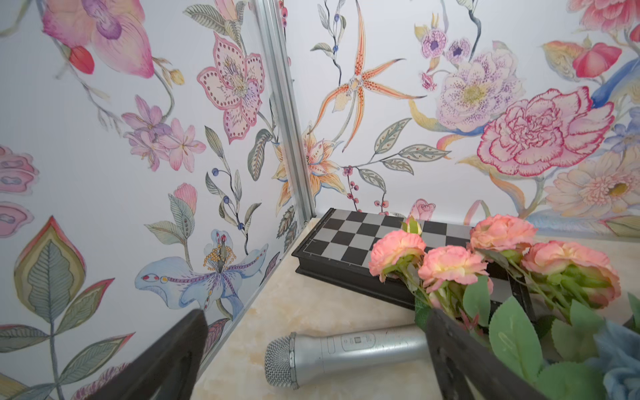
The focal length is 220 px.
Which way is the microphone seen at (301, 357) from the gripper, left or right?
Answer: left
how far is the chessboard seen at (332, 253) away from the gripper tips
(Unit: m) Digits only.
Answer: 0.28
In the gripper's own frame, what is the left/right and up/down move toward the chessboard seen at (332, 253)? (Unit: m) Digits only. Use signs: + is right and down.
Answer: 0.03, 0.16
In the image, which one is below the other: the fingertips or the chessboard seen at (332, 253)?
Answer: the fingertips
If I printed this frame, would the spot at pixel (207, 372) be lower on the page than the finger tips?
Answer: yes
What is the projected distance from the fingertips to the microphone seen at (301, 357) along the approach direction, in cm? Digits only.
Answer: 8
